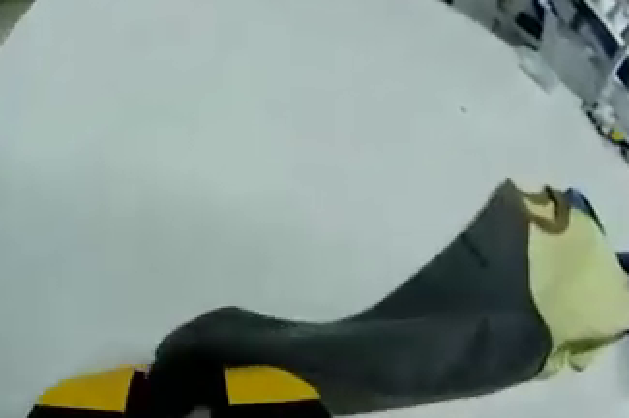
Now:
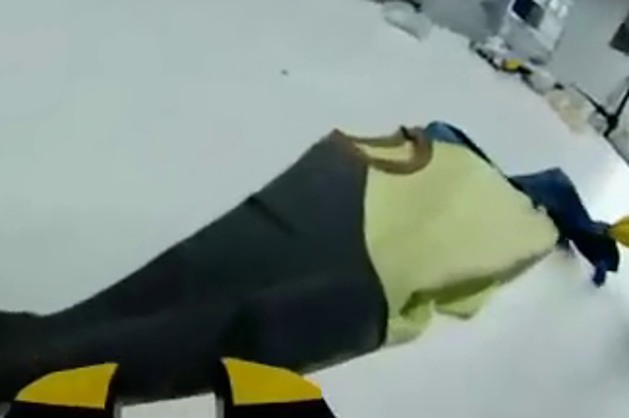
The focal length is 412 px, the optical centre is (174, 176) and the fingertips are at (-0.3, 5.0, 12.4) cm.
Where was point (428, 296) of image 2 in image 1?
[566, 347]
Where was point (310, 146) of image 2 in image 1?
[492, 192]
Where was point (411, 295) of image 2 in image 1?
[563, 342]
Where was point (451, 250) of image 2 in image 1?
[582, 311]
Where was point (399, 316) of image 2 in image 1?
[551, 357]
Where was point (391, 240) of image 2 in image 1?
[547, 294]
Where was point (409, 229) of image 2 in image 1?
[557, 286]
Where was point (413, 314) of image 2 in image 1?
[555, 359]
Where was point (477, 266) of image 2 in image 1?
[596, 328]
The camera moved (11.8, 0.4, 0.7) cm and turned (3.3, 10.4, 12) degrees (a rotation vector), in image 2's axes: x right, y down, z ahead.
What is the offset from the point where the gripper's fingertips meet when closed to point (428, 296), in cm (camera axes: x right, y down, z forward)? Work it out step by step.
Same point in image 1: (566, 347)
Lens distortion: too large to triangulate
Estimated depth ≈ 21.9 cm
Right of the camera ≈ 16.3 cm
Down from the camera ≈ 7.7 cm
Offset = (right, down, depth) - fingertips = (16.3, 7.7, 21.9) - (-0.3, 5.0, 12.4) = (16.6, 2.7, 9.5) cm
Would closing now pinch that exact spot? no
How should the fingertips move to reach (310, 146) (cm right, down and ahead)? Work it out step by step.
Same point in image 1: (492, 192)
Lens distortion: too large to triangulate
Estimated depth ≈ 34.4 cm
Right of the camera ≈ 11.9 cm
Down from the camera ≈ -2.7 cm
Offset = (right, down, depth) - fingertips = (11.9, -2.7, 34.4) - (-0.3, 5.0, 12.4) = (12.2, -7.7, 22.0) cm
Would closing now pinch that exact spot? no
